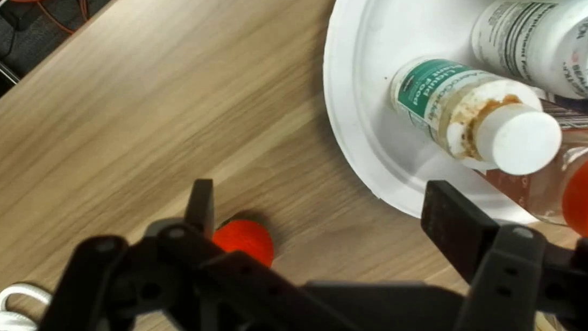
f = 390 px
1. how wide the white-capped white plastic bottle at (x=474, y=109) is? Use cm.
4.3 centimeters
